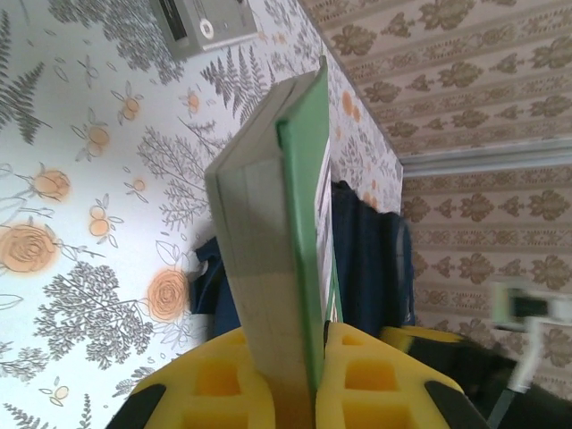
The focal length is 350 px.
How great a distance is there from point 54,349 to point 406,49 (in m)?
0.59

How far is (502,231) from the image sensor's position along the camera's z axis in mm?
743

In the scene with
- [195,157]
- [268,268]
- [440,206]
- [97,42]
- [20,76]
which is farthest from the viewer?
[440,206]

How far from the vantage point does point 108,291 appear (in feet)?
0.77

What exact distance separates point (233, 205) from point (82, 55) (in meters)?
0.23

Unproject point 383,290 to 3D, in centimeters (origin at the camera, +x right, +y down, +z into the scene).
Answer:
(8.8, 7.0, 32.3)

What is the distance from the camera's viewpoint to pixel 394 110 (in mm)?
710

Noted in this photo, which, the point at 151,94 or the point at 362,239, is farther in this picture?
the point at 362,239

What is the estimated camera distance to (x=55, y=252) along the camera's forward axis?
0.21 m

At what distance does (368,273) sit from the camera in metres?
0.32

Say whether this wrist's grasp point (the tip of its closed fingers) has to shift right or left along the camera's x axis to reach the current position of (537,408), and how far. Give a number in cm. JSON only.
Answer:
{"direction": "right", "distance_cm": 16.5}

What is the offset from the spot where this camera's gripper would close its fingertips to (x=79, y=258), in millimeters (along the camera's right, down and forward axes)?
(-135, -7, 125)

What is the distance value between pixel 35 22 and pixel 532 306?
364 millimetres

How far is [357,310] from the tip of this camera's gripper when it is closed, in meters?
0.22

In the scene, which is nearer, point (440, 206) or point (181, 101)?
point (181, 101)

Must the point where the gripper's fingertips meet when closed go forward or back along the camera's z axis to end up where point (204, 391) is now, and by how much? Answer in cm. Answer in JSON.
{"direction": "back", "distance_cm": 2.6}

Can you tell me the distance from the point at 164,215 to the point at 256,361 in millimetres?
229

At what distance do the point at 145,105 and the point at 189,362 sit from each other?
239 millimetres

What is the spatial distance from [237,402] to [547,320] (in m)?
0.26

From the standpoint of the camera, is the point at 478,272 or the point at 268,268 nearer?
the point at 268,268

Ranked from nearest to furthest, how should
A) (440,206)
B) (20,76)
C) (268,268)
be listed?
(268,268) < (20,76) < (440,206)

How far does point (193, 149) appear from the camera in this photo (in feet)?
0.99

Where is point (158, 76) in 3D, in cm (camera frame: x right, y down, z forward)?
(-10.2, -10.9, 27.1)

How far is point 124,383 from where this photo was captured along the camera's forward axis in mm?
242

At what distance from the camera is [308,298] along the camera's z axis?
5.9 cm

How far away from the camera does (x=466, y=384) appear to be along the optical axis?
0.834 ft

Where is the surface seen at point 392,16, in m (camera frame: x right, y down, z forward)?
(0.149, -0.286, 0.497)
